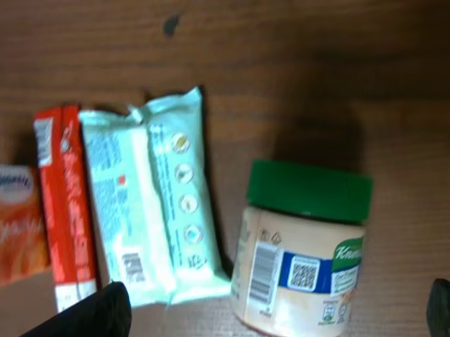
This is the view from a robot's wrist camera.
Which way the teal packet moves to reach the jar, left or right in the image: right.
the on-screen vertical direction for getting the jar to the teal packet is up
